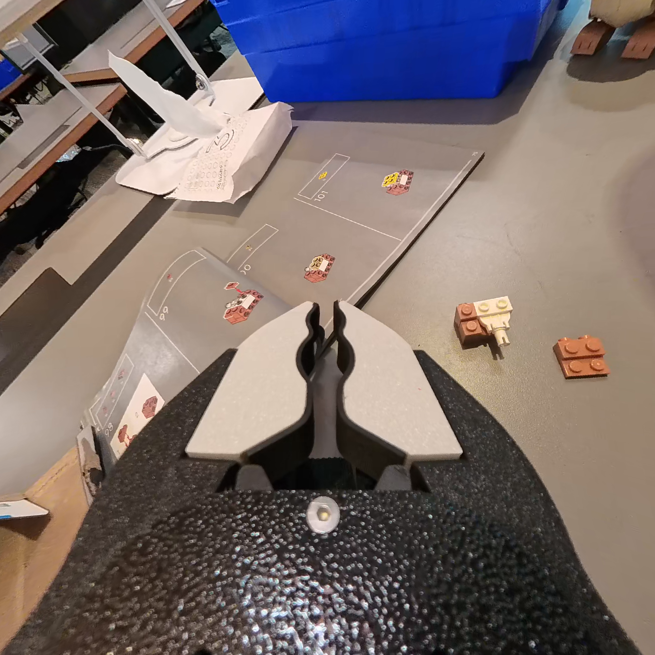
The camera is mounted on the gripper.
**Question:** nearer the camera? the surface at (344, 442) or the surface at (477, 170)
**Answer:** The surface at (344, 442)

**Question:** Depth reading at the surface at (368, 623)? Give it in centimeters. A rough figure will do.
**Answer:** About 4 centimeters

**Question:** Depth-wise, which is further back, the surface at (137, 131) or the surface at (575, 530)?
**Answer:** The surface at (137, 131)

**Question:** Estimate how far from the lens the surface at (650, 213) is. Give it in centimeters. A rough figure will do.
**Answer:** About 15 centimeters

**Question:** Distance of the surface at (505, 303) from the lens? Give it in centimeters. A rough figure will do.
**Answer:** About 13 centimeters

**Question:** Judging from the image, how far is the surface at (650, 213) from the surface at (477, 170)? Give it in centimeters. A rough figure will do.
**Answer:** About 10 centimeters

